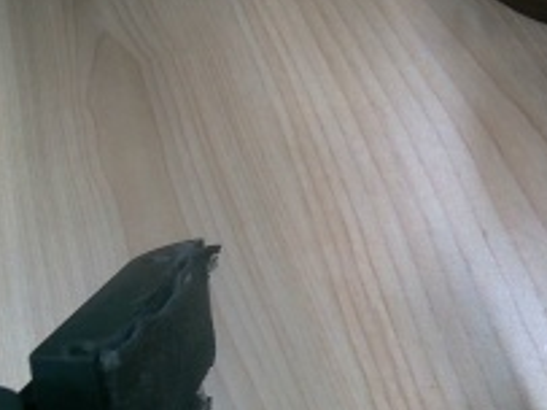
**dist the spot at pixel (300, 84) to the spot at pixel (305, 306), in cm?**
about 8.1 centimetres

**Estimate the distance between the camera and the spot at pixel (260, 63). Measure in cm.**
about 21.9 centimetres

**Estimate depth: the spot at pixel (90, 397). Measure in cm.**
about 6.8 centimetres

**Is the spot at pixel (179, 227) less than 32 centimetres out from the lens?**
yes

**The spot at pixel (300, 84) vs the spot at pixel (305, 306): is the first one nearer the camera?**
no

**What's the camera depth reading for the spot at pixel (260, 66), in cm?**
about 21.8 centimetres

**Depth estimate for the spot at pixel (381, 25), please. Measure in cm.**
about 21.2 centimetres

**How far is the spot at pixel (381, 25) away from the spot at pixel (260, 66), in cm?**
about 4.6 centimetres

